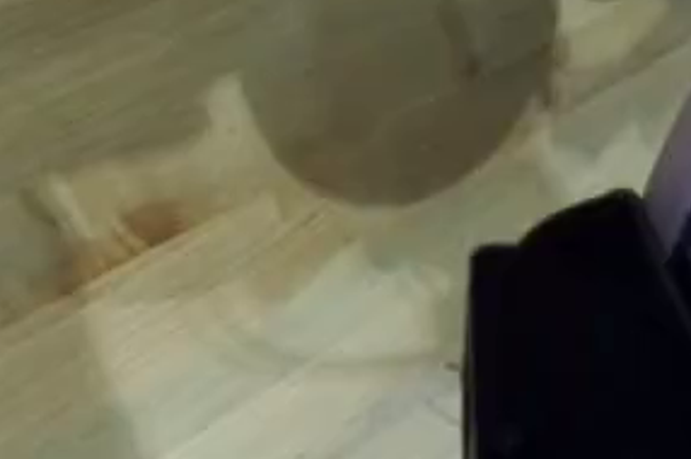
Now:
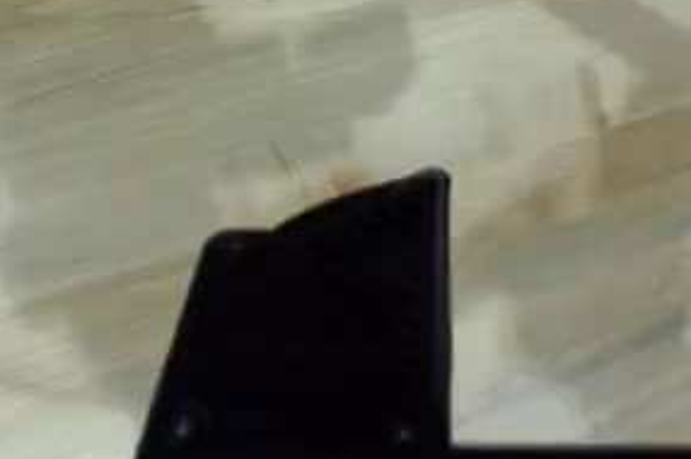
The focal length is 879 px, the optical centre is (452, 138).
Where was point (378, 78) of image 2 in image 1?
[169, 69]
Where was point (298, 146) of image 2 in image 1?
[64, 186]
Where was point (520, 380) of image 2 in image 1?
[403, 390]
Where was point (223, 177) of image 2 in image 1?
out of view
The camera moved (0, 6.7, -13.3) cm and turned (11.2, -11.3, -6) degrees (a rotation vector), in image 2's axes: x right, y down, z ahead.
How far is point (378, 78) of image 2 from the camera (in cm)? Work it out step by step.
In image 1: (169, 69)
Lens distortion: small
Without the rotation = (169, 69) rotated by (-11.2, 11.3, 6) degrees = (351, 222)
Shift in y = 222 - 78 = 144 px
Pixels from centre = 222 - 138 = 84 px
Depth = (focal length · move down - pixels from centre · move ahead) / shift = (879 · 6.7 - 84 · (-13.3)) / 144 = (5889.3 - (-1117.2)) / 144 = 7006.5 / 144 = 48.7 cm
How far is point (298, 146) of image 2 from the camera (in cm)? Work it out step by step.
In image 1: (64, 186)
Lens distortion: small
Without the rotation = (64, 186) rotated by (-11.2, 11.3, 6) degrees = (239, 323)
Shift in y = 323 - 146 = 177 px
Pixels from centre = 323 - 138 = 185 px
Depth = (focal length · move down - pixels from centre · move ahead) / shift = (879 · 6.7 - 185 · (-13.3)) / 177 = (5889.3 - (-2460.5)) / 177 = 8349.8 / 177 = 47.2 cm
